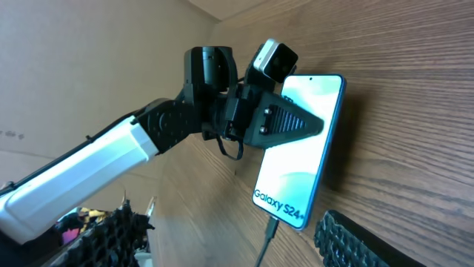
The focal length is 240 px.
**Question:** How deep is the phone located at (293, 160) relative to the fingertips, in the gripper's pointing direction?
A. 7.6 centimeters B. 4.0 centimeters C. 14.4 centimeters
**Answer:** C. 14.4 centimeters

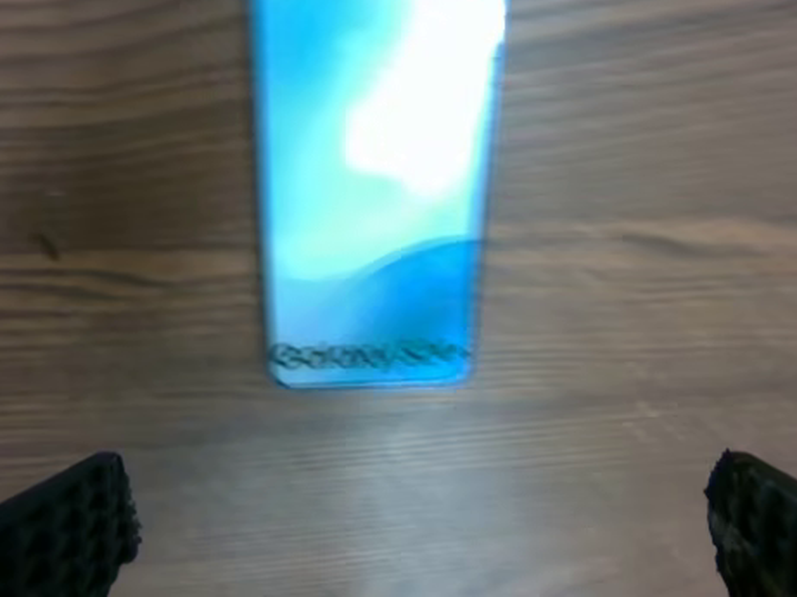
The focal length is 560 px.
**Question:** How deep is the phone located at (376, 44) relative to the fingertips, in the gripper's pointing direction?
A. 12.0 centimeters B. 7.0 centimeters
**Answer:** A. 12.0 centimeters

